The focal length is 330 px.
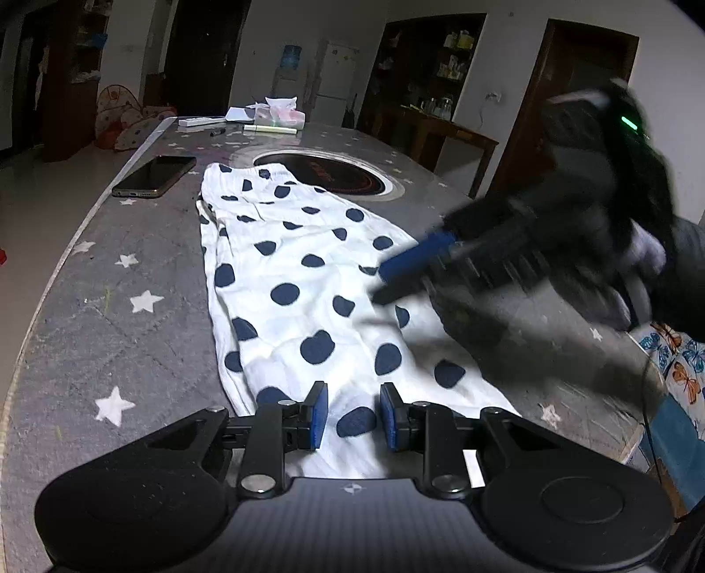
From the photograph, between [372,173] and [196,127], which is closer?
[372,173]

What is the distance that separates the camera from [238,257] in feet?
0.804

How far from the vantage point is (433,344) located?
22.7cm

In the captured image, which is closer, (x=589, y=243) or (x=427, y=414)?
(x=427, y=414)

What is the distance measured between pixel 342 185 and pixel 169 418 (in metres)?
0.450

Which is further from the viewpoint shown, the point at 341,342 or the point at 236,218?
the point at 236,218

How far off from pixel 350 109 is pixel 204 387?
5.118m

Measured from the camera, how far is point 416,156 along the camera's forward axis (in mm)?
2201

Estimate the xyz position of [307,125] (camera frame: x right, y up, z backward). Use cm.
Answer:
(-15.3, 59.6, -93.7)

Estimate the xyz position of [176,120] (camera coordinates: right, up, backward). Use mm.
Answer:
(-523, 557, -740)

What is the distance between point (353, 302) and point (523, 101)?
2.726 metres

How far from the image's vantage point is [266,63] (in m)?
3.582

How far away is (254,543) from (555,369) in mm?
303

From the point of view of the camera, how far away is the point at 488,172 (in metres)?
2.456

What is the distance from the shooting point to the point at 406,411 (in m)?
0.111

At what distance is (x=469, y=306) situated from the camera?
0.999 ft

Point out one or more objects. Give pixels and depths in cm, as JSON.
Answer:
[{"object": "star-patterned table", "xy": [110, 318], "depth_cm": 18.1}]

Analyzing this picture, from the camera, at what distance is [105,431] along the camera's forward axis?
0.126m
